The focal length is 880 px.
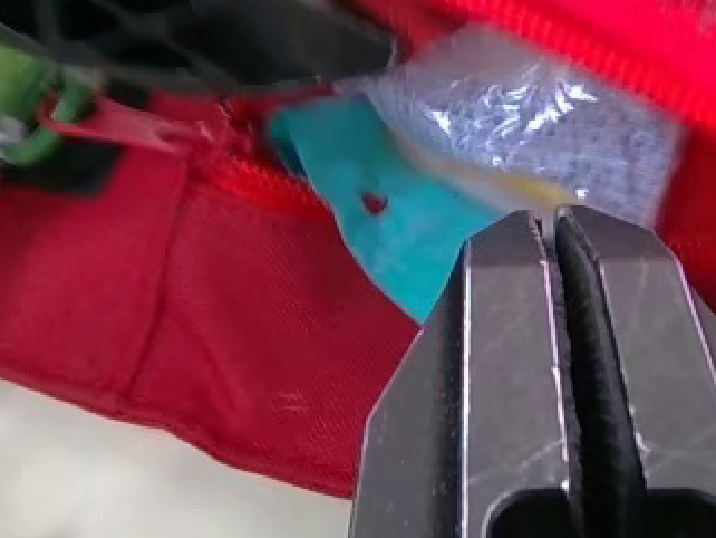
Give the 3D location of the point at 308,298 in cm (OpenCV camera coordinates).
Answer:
(-0.7, 0.4, 13.0)

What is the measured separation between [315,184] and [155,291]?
32mm

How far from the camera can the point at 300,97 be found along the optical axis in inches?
5.13

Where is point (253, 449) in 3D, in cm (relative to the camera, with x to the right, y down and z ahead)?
(-1.4, 2.5, 12.5)

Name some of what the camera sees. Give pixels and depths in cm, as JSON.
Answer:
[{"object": "teal packet", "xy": [373, 215], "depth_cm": 12.2}]

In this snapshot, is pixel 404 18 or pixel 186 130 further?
pixel 186 130

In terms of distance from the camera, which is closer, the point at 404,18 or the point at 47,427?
the point at 404,18

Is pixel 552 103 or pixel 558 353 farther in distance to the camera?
pixel 552 103

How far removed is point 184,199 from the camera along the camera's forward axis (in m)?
0.143

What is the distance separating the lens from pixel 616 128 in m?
0.102

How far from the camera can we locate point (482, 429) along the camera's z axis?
6.1 centimetres

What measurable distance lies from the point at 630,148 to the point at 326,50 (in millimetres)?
39

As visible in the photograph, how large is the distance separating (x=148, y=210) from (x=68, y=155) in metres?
0.025

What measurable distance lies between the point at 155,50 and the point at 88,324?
1.91 inches

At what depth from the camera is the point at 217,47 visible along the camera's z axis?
0.356 ft

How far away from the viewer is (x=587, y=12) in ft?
0.299

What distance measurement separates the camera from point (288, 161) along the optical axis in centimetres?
13.5

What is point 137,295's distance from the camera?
0.139m
